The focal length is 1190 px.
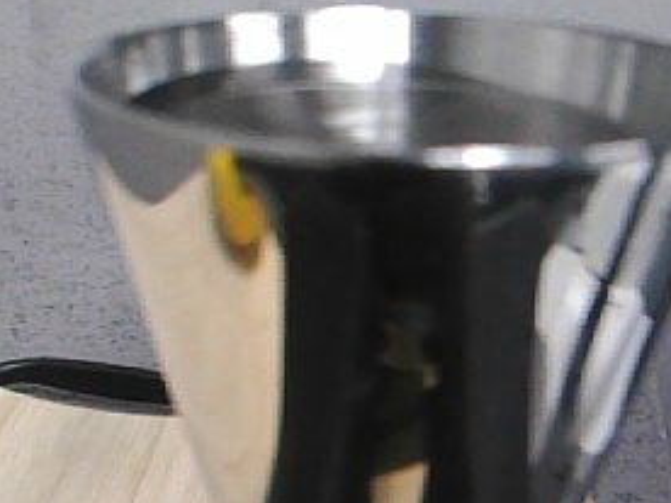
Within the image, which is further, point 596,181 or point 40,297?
point 40,297

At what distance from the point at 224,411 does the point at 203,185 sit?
0.056 ft

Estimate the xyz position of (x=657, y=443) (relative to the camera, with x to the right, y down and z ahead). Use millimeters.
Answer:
(103, 62, 381)

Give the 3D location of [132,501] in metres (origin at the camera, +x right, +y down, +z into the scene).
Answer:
(-0.051, 0.063, 0.306)

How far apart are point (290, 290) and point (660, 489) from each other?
0.319 metres

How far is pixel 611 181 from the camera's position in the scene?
0.065m

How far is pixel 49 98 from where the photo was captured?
573mm

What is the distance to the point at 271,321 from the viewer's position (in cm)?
6.9

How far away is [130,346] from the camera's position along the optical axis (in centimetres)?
40.0

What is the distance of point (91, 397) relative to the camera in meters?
0.364

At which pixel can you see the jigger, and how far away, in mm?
[409, 424], 70 mm

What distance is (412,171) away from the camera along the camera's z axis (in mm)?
62

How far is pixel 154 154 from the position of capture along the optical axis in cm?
6.9

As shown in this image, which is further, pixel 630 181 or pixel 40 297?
pixel 40 297

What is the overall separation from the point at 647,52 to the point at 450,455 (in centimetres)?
5.0

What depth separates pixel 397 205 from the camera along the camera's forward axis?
0.063 meters
